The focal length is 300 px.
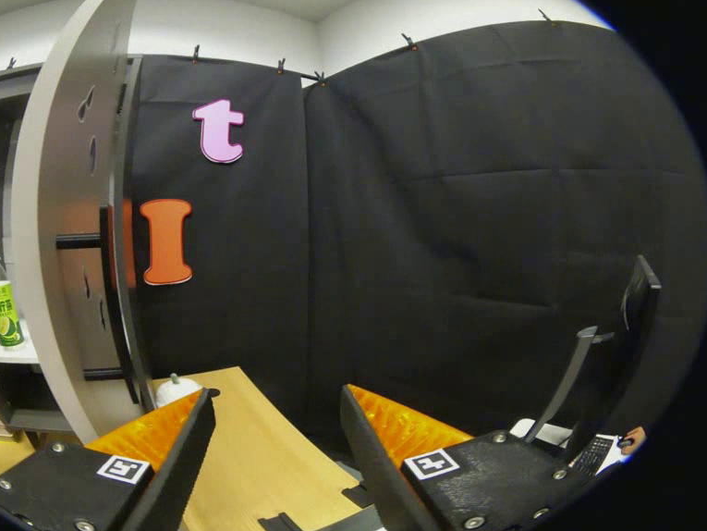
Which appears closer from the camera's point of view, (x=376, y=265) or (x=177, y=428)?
(x=177, y=428)

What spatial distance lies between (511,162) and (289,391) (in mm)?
1420

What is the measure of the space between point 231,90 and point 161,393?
131.6cm

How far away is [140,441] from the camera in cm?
6.7

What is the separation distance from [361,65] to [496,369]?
140.1 centimetres

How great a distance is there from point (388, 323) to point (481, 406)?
0.47 metres

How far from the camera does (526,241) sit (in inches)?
27.71

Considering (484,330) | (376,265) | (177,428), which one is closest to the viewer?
(177,428)

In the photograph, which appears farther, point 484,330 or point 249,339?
point 249,339

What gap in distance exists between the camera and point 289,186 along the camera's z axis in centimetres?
122.9

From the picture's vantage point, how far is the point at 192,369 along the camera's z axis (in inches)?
39.26

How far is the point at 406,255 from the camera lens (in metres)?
0.99

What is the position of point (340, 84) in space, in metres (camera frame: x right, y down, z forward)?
(0.003, -0.937, 1.135)

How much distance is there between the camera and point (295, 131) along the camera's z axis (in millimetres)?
1228

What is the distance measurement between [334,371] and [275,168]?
1028 mm

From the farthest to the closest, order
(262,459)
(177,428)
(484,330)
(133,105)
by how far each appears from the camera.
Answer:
(484,330)
(262,459)
(133,105)
(177,428)

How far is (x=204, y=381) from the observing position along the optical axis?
83.9cm

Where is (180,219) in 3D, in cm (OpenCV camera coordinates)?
(-61.3, -18.9, 91.8)

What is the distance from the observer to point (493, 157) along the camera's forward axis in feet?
2.44

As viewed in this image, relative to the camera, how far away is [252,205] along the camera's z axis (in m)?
1.12

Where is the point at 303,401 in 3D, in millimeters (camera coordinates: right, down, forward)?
(-219, 809, 1394)

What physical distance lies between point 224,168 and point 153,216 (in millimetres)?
355
